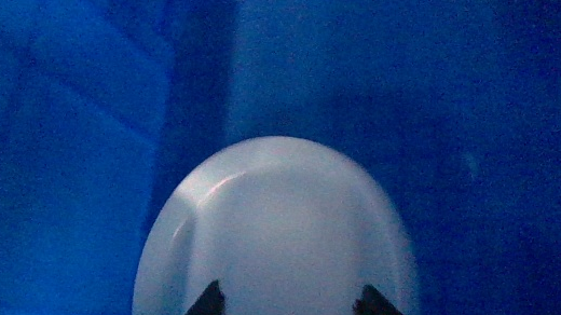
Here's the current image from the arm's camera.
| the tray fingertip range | 18.1 centimetres |
